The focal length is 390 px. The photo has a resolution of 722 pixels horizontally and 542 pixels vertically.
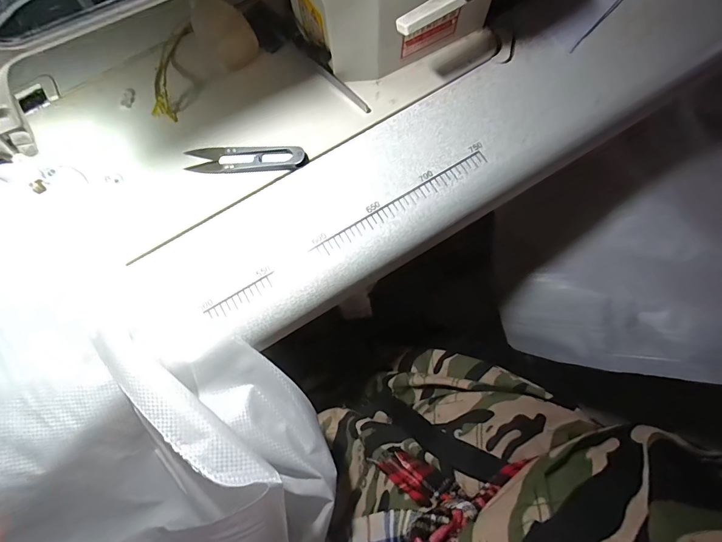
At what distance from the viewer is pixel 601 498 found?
0.770ft

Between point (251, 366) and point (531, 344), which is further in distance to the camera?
point (531, 344)

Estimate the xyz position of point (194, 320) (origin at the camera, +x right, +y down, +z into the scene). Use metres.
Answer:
(-0.125, 0.037, 0.294)

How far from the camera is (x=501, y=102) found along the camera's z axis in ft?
1.103

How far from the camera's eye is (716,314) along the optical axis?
43.1cm

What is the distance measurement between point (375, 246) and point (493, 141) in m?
0.133

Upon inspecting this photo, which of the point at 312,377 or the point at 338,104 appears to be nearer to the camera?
the point at 338,104

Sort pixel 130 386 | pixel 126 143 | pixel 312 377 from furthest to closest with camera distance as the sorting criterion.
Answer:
pixel 312 377 → pixel 126 143 → pixel 130 386

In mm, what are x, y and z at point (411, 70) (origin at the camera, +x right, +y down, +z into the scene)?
(45, -177, 347)

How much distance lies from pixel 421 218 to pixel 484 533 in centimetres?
22.5

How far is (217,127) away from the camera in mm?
342

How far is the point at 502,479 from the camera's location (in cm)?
31.2

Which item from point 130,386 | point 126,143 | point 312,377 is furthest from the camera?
point 312,377

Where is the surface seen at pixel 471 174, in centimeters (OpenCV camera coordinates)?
(9.1, -7.9, 32.1)

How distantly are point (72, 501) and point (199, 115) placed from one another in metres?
0.327

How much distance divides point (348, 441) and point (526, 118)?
36.9 centimetres

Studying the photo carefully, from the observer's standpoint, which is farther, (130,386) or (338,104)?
(338,104)

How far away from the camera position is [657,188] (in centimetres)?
49.0

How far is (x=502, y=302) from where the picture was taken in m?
0.566

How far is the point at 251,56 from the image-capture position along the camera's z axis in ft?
1.140

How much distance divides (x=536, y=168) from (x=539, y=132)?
1.14 inches

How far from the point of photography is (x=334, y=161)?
32.6cm

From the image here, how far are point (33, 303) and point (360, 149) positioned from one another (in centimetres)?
28.1
